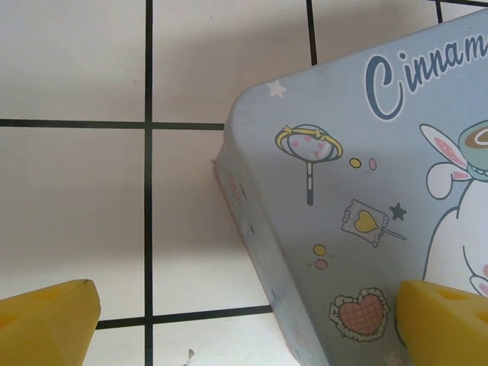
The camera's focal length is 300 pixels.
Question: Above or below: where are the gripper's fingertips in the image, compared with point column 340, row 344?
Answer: Above.

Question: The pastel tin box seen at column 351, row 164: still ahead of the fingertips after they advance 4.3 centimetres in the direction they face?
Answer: Nope.

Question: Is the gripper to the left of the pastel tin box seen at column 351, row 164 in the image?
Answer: Yep.

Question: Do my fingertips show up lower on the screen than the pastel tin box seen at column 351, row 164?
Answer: Yep.

